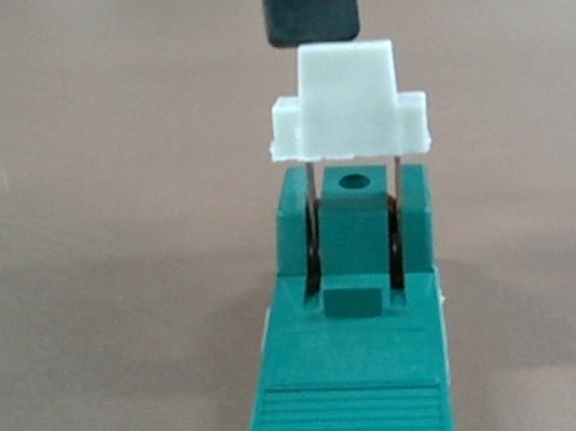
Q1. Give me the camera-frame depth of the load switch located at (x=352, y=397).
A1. 150 mm

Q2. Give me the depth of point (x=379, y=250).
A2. 183 mm

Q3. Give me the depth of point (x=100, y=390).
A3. 205 mm

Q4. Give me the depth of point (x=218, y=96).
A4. 393 mm

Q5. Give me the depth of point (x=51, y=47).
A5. 488 mm

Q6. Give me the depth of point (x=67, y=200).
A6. 306 mm

